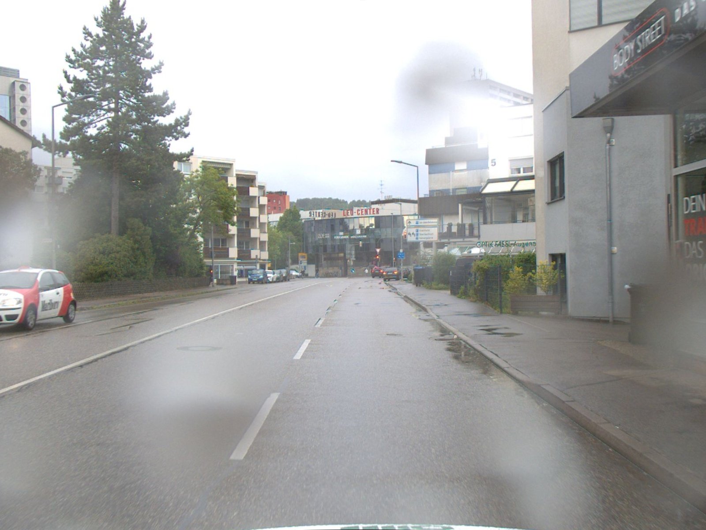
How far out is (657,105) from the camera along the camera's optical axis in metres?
9.25

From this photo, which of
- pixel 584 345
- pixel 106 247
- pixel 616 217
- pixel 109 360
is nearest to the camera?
pixel 109 360

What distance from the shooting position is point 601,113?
30.7ft

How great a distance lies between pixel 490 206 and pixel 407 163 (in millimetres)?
7596

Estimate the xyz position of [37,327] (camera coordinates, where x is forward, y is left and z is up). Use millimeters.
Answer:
(18065, 7968, -1507)

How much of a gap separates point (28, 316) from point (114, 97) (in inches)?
1009

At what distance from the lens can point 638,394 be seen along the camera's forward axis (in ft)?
24.4

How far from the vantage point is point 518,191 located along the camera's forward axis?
52.4 m

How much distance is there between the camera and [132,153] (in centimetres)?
3946

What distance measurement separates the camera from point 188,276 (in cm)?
5279

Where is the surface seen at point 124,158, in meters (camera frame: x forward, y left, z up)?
(41.18, 13.18, 5.85)

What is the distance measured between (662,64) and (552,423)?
3.52 m

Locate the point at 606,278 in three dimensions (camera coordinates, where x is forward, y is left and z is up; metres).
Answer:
(19.77, -7.04, -0.37)

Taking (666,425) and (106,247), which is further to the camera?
(106,247)

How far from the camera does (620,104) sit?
909cm

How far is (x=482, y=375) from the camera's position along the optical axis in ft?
32.3

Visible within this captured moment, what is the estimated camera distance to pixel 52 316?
61.5ft

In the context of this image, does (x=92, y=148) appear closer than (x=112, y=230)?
Yes

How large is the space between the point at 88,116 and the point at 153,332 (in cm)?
3195

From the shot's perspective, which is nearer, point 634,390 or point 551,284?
point 634,390

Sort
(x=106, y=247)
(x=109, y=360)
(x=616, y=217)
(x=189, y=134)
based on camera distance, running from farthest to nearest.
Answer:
(x=189, y=134) > (x=106, y=247) > (x=616, y=217) > (x=109, y=360)

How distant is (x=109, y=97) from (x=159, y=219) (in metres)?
10.2

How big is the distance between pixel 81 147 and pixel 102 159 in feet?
5.39
